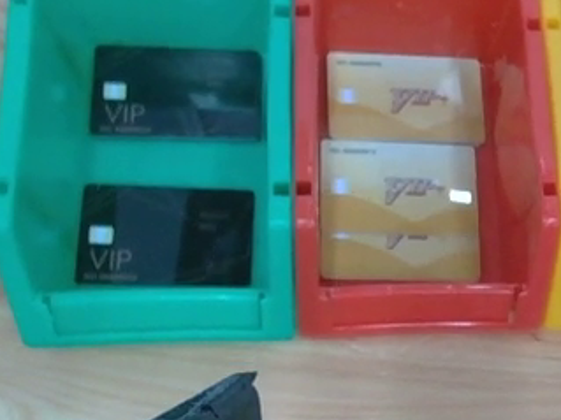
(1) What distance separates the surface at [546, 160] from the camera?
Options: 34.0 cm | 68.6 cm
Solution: 34.0 cm
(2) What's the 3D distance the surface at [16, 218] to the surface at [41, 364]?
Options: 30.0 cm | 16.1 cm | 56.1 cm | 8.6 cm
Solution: 8.6 cm
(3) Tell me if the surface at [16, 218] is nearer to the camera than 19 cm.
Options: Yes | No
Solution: No
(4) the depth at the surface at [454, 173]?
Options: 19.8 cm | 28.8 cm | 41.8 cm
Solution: 41.8 cm
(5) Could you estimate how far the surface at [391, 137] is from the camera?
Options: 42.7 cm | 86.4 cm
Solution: 42.7 cm
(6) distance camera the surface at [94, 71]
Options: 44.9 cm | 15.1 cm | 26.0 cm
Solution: 44.9 cm
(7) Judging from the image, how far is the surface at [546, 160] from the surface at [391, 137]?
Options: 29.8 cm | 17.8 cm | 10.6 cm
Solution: 10.6 cm
